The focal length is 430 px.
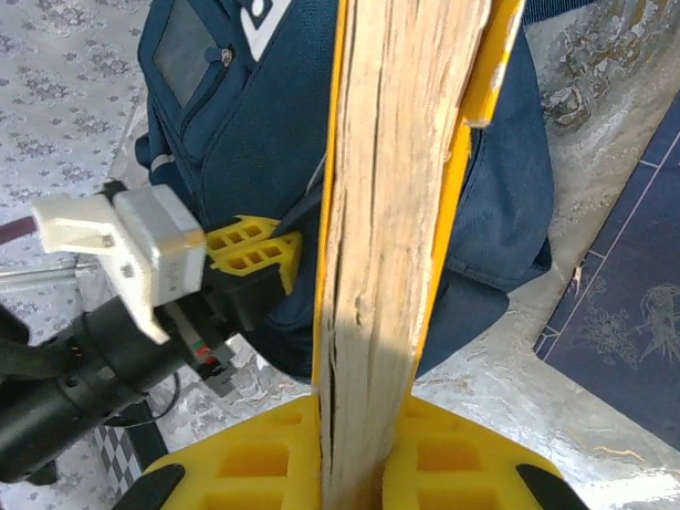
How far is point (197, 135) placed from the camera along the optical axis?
0.40 m

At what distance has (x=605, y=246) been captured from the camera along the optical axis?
219 millimetres

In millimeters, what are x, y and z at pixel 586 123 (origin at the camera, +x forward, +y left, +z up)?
(227, -132, 70)

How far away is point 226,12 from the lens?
36.5 cm

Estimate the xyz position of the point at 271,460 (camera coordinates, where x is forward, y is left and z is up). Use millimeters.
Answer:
(72, 11, -35)

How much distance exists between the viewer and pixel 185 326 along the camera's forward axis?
0.745ft

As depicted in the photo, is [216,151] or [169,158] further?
[169,158]

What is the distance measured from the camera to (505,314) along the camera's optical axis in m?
0.27

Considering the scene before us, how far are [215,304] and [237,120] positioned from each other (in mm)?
168

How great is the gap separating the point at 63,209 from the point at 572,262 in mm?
256

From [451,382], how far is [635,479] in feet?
0.37

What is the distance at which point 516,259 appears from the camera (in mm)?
223

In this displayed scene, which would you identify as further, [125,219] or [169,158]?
[169,158]

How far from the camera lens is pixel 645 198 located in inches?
8.05

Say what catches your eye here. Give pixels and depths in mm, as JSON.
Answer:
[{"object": "bag", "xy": [255, 120], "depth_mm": 324}, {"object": "book", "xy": [398, 153], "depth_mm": 57}]

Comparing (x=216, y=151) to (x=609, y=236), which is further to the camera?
(x=216, y=151)

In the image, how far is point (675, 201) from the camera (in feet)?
0.64

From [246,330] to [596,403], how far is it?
0.21m
